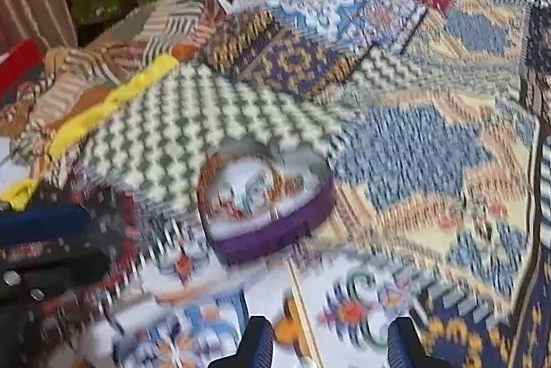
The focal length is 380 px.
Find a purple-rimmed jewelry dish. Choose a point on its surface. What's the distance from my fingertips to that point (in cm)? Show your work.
Where the fingertips would meet: at (327, 340), depth ≈ 12.9 cm
Purple-rimmed jewelry dish: at (261, 197), depth ≈ 26.5 cm
Ahead = object depth − fingertip depth = 26.5 − 12.9 = 13.6 cm
Right of the fingertips ≈ -4.6 cm
Down from the fingertips ≈ -6.4 cm
Total distance = √(ahead² + right² + down²) = √(13.6² + (-4.6)² + (-6.4)²) = 15.7 cm
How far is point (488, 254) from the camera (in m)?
0.224
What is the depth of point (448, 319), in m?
0.201
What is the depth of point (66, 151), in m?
0.366
